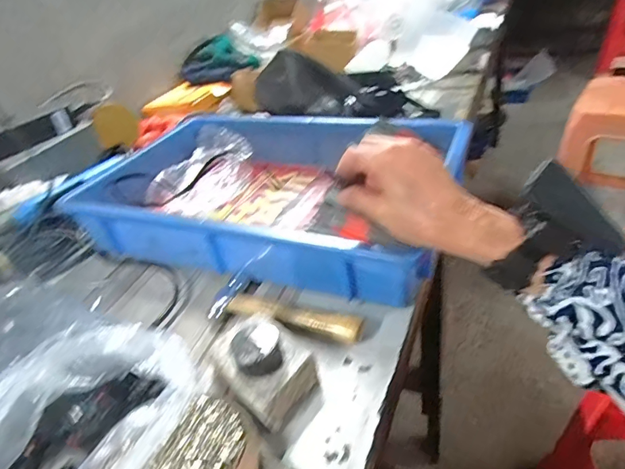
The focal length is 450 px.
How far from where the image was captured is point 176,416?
12.91 inches

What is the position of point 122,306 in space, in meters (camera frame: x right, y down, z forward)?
(-0.198, 0.075, 0.470)

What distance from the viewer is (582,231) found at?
0.281 metres

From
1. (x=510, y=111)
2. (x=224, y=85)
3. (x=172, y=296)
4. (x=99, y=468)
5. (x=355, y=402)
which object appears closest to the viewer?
(x=99, y=468)

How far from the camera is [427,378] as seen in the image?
831 mm

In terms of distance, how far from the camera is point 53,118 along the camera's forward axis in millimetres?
660

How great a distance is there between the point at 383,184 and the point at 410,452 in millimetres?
816

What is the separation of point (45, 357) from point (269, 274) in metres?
0.208

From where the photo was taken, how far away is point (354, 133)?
0.626 meters

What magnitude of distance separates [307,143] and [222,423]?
0.441m

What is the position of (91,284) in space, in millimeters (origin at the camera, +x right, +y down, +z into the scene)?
(-253, 57, 517)

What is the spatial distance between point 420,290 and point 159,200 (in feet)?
1.152

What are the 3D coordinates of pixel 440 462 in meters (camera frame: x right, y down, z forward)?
(0.266, 0.476, 0.943)

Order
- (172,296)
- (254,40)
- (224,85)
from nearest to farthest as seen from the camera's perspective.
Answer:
(172,296), (224,85), (254,40)

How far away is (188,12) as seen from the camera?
3.441 ft

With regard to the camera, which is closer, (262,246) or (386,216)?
(386,216)

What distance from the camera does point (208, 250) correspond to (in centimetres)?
47.1

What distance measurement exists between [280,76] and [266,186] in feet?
0.868

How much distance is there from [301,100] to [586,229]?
61.7cm

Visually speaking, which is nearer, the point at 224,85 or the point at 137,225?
the point at 137,225

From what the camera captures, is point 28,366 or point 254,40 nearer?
point 28,366

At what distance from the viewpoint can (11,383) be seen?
12.13 inches

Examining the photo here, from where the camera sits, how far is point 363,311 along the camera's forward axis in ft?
1.399
